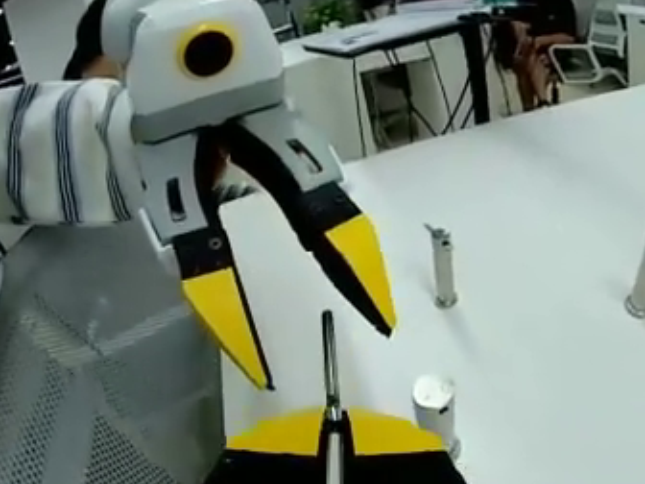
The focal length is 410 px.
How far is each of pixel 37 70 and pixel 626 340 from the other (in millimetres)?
4585

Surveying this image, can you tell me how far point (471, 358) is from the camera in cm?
25.1

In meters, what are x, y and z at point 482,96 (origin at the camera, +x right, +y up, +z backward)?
(0.345, 0.308, -0.788)

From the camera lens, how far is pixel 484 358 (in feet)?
0.813

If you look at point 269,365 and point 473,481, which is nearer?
point 473,481

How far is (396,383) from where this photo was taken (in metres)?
0.252

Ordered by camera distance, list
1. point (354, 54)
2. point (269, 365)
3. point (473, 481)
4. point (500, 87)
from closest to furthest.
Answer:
point (473, 481) < point (269, 365) < point (354, 54) < point (500, 87)

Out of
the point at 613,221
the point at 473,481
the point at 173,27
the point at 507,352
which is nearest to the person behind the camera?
the point at 173,27

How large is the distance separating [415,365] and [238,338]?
0.160m

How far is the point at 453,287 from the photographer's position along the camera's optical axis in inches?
12.35

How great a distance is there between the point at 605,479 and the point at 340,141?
206.2cm

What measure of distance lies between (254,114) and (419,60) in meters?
1.965

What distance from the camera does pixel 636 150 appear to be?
0.416m

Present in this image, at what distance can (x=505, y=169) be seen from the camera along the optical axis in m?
0.452

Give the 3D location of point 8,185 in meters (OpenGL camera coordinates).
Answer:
(-0.242, 0.042, -0.244)

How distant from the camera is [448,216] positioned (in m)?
0.402

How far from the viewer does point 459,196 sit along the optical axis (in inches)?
16.89

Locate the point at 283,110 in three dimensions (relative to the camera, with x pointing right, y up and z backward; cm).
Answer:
(-2.0, 6.8, -20.2)

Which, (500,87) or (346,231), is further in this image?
(500,87)

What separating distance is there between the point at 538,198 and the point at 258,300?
11.90 inches

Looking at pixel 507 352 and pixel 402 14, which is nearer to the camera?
pixel 507 352

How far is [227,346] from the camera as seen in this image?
13.6 centimetres

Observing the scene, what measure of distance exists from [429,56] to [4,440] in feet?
6.707
